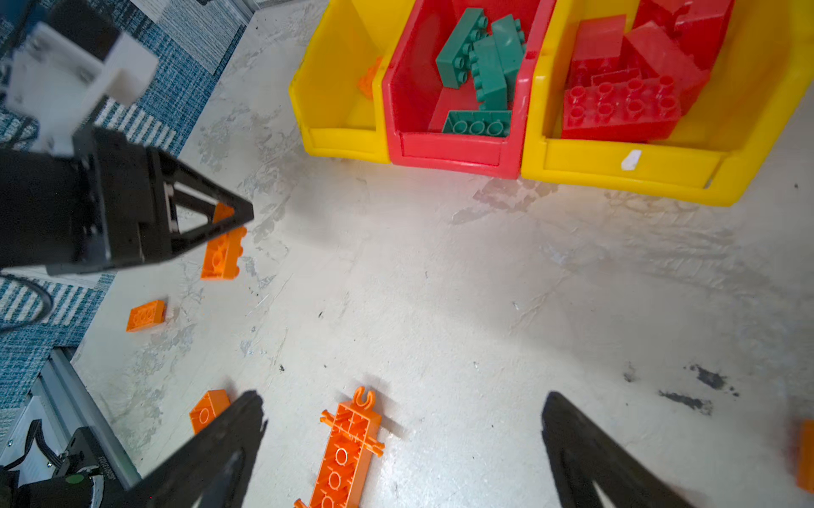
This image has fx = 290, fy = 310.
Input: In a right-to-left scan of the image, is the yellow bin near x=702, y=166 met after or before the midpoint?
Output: before
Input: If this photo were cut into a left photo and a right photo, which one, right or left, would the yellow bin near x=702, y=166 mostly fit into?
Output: right
